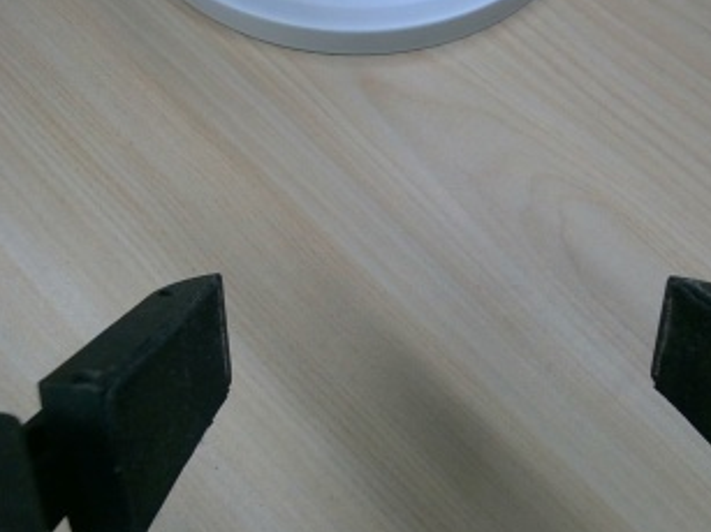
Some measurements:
Estimate the camera's range to the spot at pixel x=663, y=75. (in inches) Roughly is fine. Leave out the unit. 7
Going by depth from the camera, is the spot at pixel x=311, y=343 the nearer one relative to the spot at pixel x=82, y=75? yes
Find the distance between the spot at pixel x=594, y=244 and the camera. (in inches) Roughly is fine. Leave out the unit. 7
Ranking the spot at pixel x=177, y=355 and the spot at pixel x=617, y=408 by distance from the camera, which comes out farther? spot at pixel x=617, y=408
